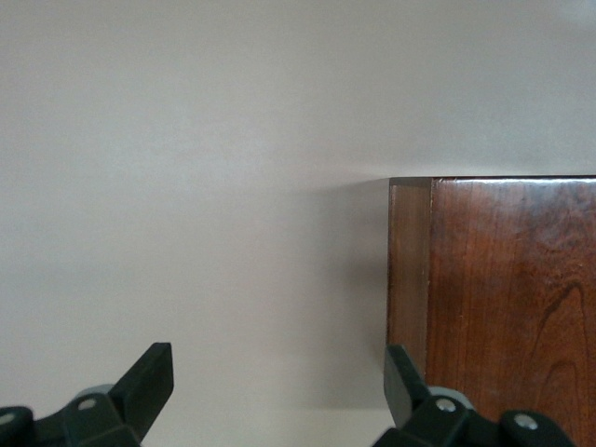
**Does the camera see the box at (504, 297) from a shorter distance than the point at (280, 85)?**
Yep

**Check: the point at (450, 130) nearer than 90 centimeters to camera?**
Yep

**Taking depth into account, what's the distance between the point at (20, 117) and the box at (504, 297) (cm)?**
76.0 centimeters

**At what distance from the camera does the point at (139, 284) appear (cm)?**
62.4 centimeters

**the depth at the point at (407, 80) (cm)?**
56.7 centimeters

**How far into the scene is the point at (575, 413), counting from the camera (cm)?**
40.6 centimeters

